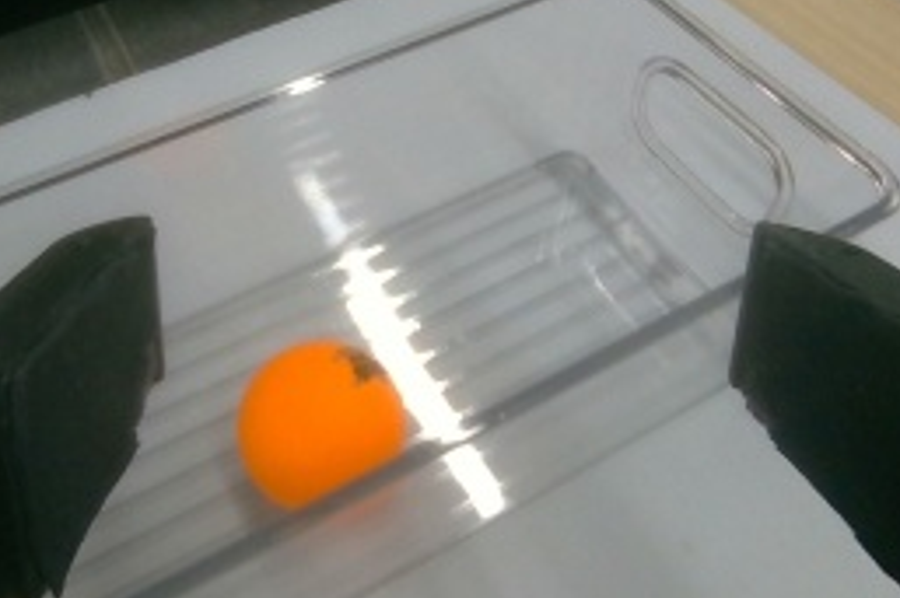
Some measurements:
**Judging by the image, how wide do you think the orange ball is (m)?**
Roughly 0.037 metres.

**What's the range from the camera to the orange ball (m)?**
Roughly 0.172 metres.

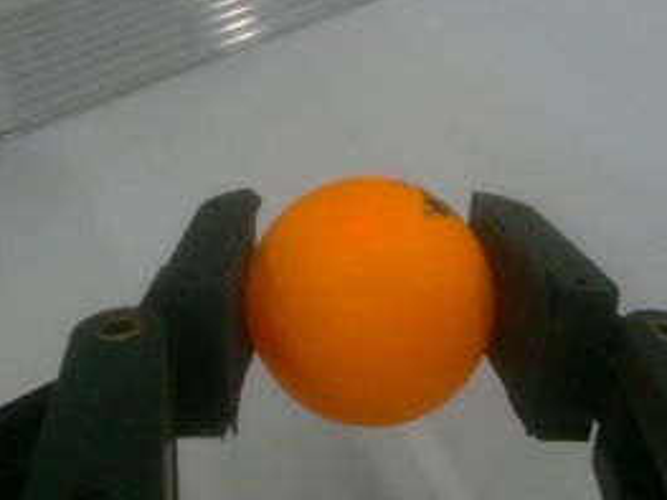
**What's the range from the camera to the orange ball (m)?**
Roughly 0.075 metres.

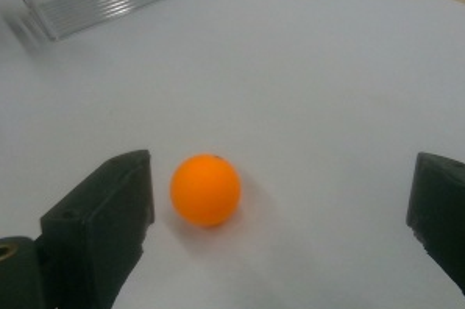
**What's the range from the camera to the orange ball (m)?**
Roughly 0.180 metres.

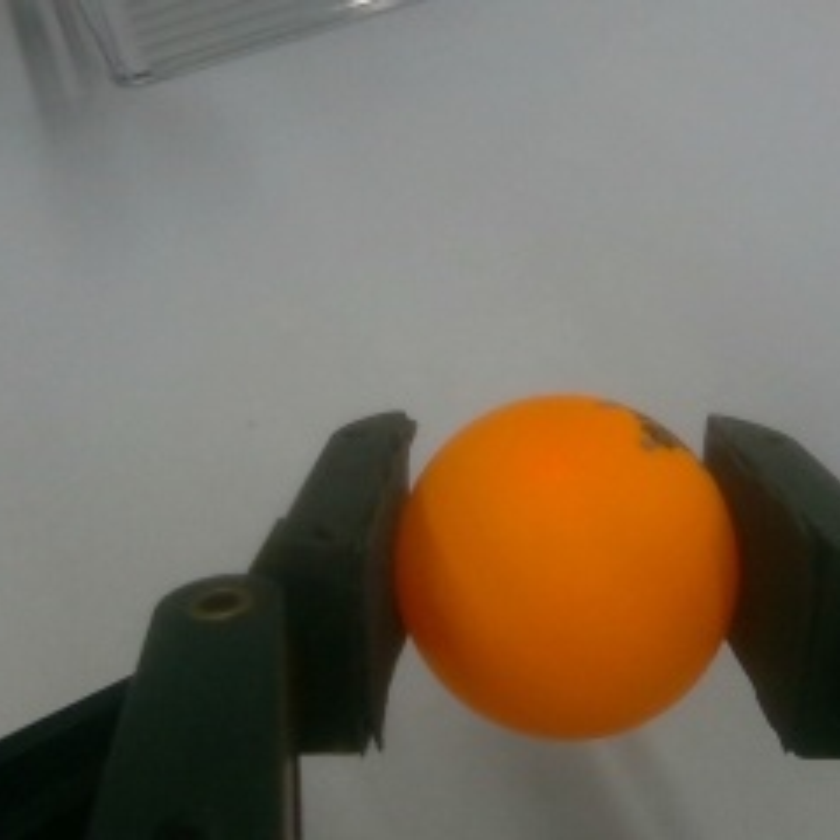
**What's the range from the camera to the orange ball (m)?**
Roughly 0.074 metres.

